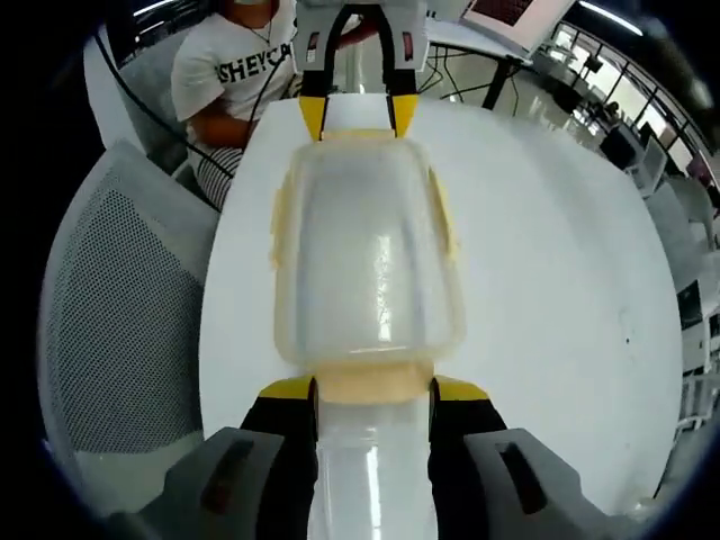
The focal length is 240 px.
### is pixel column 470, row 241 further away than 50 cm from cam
no

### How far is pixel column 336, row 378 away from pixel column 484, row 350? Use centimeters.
around 15.6 cm

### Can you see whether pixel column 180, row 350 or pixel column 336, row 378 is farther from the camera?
pixel column 180, row 350

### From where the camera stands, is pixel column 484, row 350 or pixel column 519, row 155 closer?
pixel column 484, row 350

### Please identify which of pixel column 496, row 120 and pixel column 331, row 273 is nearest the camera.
pixel column 331, row 273

